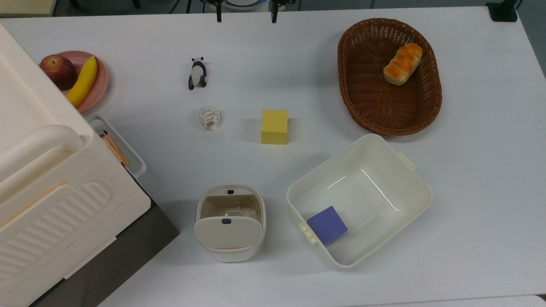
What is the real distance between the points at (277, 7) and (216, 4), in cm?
9.7
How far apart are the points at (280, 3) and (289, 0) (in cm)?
1.6
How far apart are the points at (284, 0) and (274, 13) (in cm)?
2.8
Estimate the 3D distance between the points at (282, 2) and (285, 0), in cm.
0.7
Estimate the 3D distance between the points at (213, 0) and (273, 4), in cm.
9.9
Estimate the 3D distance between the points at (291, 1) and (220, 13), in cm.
11.8
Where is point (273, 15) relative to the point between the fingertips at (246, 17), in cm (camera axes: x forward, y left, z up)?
-1.5, -4.6, -0.2
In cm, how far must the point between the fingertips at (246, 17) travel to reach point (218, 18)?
4.8
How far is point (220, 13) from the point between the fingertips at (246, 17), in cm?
4.9
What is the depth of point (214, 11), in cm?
62.3
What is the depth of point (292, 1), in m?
0.61
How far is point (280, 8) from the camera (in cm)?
62.7
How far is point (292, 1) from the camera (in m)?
0.61
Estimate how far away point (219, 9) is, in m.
0.62
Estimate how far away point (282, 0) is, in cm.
61.1
